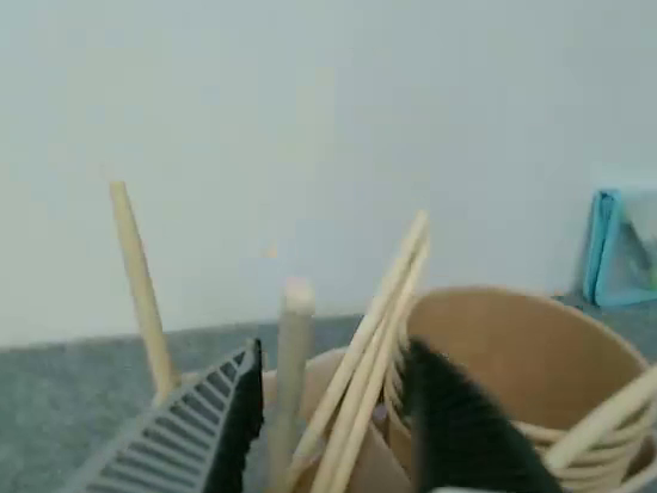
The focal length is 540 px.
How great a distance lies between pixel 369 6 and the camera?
0.382m

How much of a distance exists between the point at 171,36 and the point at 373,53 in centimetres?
14.2

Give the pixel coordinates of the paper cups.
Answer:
[530, 353]

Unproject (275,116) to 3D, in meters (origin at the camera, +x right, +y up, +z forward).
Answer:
(-0.040, 0.097, 0.407)

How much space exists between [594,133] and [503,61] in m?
0.117

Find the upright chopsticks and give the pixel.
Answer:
[345, 377]

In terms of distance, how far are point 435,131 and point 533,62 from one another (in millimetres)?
88

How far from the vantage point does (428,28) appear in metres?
0.399

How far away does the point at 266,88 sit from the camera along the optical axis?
15.54 inches

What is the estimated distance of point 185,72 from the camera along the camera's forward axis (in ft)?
1.229

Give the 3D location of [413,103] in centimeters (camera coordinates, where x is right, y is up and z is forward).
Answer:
(6.6, 11.1, 42.8)

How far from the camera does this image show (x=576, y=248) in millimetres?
547

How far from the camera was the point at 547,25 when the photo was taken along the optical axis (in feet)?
1.371

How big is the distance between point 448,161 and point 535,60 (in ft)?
0.325

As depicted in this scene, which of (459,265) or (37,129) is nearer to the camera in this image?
(37,129)

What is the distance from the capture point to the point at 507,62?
16.83 inches

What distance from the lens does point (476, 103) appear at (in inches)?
17.35
